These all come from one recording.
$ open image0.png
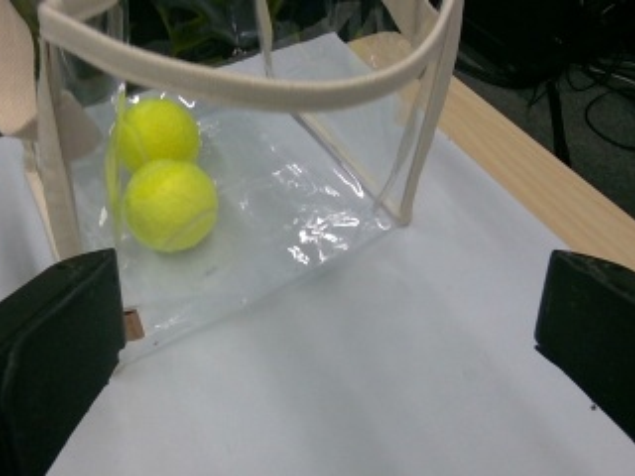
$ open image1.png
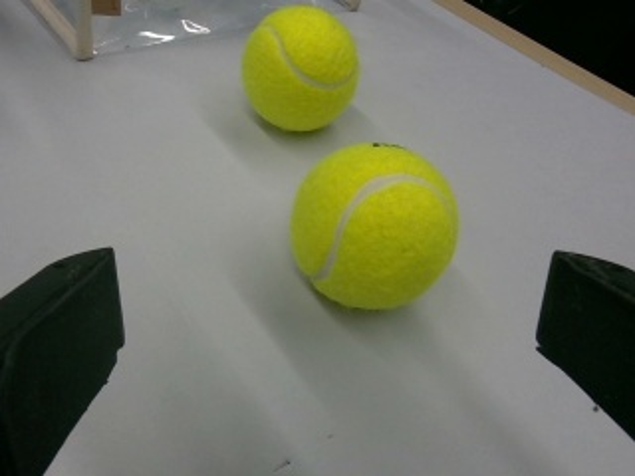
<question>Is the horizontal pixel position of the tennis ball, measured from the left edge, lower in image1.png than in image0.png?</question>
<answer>no</answer>
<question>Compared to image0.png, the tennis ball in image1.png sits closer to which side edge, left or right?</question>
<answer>right</answer>
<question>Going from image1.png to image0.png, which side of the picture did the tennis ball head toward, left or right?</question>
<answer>left</answer>
